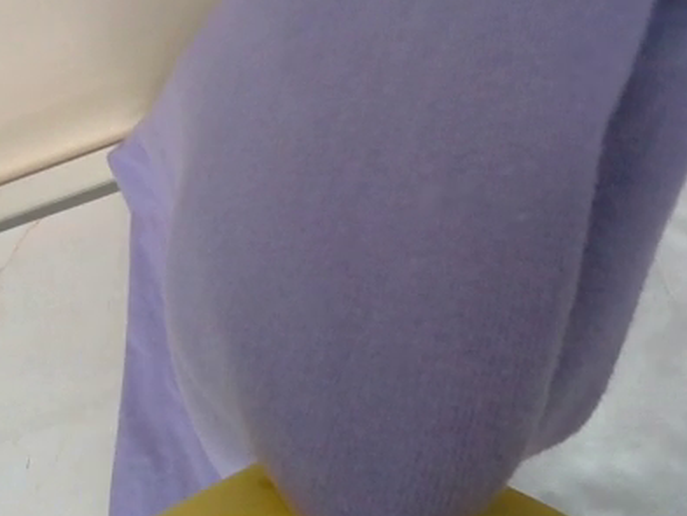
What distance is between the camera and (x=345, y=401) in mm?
71

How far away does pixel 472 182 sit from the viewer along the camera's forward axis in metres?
0.08

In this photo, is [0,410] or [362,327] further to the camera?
[0,410]

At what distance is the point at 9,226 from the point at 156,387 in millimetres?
126

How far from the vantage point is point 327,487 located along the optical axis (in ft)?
0.23

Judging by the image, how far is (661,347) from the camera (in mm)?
292

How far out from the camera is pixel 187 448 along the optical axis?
326 millimetres

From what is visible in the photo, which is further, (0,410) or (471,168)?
(0,410)

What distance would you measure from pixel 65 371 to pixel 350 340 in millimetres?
316

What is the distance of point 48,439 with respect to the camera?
1.135ft

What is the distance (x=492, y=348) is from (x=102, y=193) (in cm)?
33.6

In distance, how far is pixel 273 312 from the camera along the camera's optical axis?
0.08 metres

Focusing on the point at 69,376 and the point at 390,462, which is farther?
the point at 69,376

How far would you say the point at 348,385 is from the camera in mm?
72

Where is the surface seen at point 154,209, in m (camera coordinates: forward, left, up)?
(0.351, 0.096, 0.025)

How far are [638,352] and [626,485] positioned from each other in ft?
0.18

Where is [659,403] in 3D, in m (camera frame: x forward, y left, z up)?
(0.288, -0.134, -0.061)
